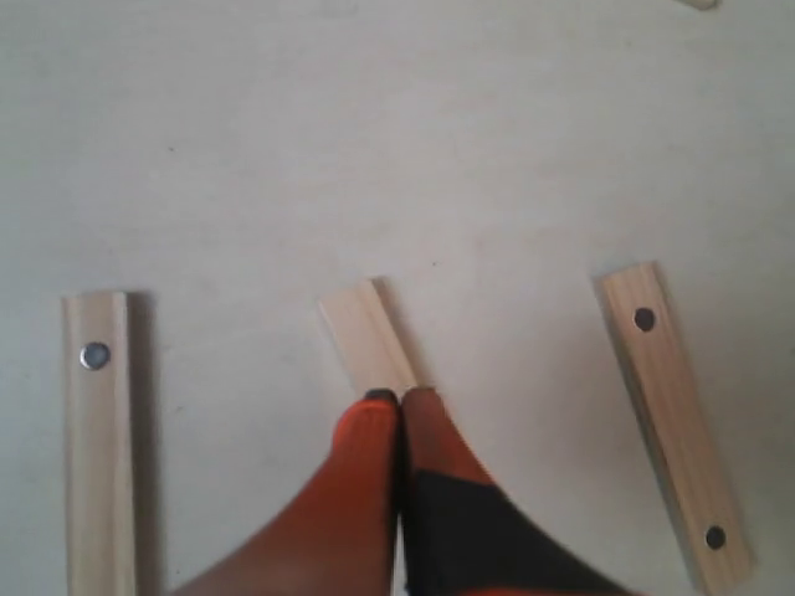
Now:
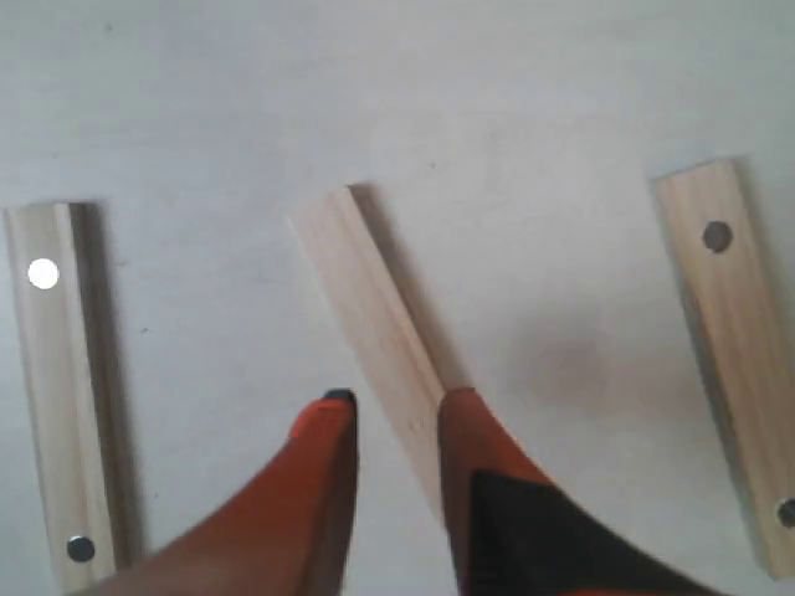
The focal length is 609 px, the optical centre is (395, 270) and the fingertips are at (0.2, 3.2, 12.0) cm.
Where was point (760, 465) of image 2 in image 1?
[690, 499]
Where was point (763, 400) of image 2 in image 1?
[687, 446]
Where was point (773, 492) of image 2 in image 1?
[701, 522]
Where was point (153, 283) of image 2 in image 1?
[192, 365]
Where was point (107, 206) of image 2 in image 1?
[156, 296]
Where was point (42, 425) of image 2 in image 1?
[78, 504]
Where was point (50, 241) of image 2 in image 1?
[105, 326]
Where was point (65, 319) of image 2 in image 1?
[112, 399]
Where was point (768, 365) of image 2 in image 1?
[688, 418]
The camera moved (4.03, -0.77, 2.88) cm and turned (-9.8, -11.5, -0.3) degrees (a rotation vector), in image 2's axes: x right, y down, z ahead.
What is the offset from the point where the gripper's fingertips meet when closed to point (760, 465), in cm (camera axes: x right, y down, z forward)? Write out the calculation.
Match in image 1: (690, 499)
Lens distortion: small
Without the rotation = (690, 499) rotated by (9.8, 11.5, 0.3) degrees = (837, 409)
Disparity in x = 837 - 760 = 77 px
Pixels from centre = 837 - 395 = 442 px
Depth = (focal length * move right - pixels from centre * move ahead) / disparity = (609 * 4.03 - 442 * 2.88) / 77 = (2454.27 - 1272.96) / 77 = 1181.31 / 77 = 15.3 cm
Right of the camera = (x - centre x) * depth / focal length = (760 - 395) * 15.3 / 609 = 9.2 cm
Down from the camera = (y - centre y) * depth / focal length = (465 - 270) * 15.3 / 609 = 4.9 cm
From the fingertips = (right, down, depth) - fingertips = (9.2, 4.9, 15.3) - (0.2, 3.2, 12.0) = (9.0, 1.7, 3.3) cm
Is that point where the fingertips would close? no
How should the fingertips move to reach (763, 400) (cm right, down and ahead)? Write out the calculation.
Match in image 1: (687, 446)
Lens distortion: small
Without the rotation = (687, 446) rotated by (9.8, 11.5, 0.3) degrees = (840, 354)
Disparity in x = 840 - 763 = 77 px
Pixels from centre = 840 - 395 = 445 px
Depth = (focal length * move right - pixels from centre * move ahead) / disparity = (609 * 4.03 - 445 * 2.88) / 77 = (2454.27 - 1281.6) / 77 = 1172.67 / 77 = 15.2 cm
Right of the camera = (x - centre x) * depth / focal length = (763 - 395) * 15.2 / 609 = 9.2 cm
Down from the camera = (y - centre y) * depth / focal length = (400 - 270) * 15.2 / 609 = 3.2 cm
From the fingertips = (right, down, depth) - fingertips = (9.2, 3.2, 15.2) - (0.2, 3.2, 12.0) = (9.0, 0.0, 3.2) cm
Is that point where the fingertips would close? no
